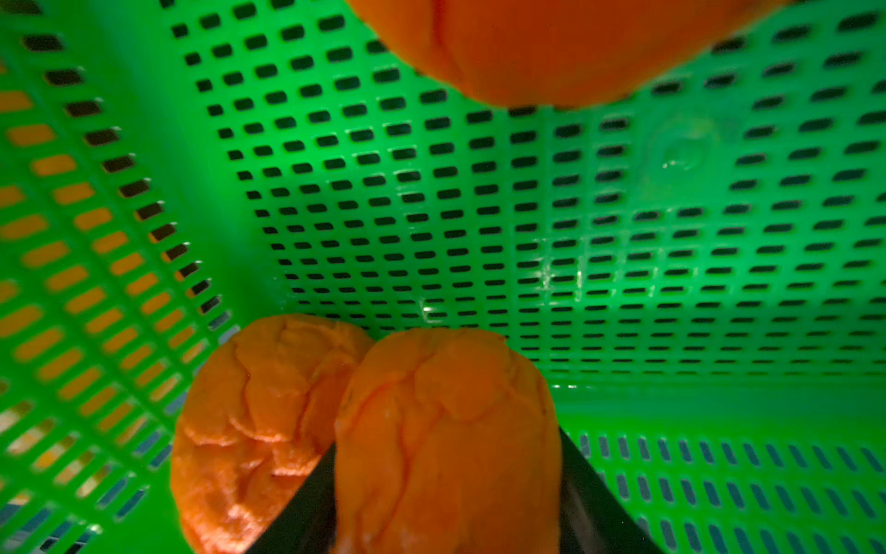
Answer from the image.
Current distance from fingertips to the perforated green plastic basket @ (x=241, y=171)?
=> 10.8 cm.
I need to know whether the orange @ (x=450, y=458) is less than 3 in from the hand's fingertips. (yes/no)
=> yes
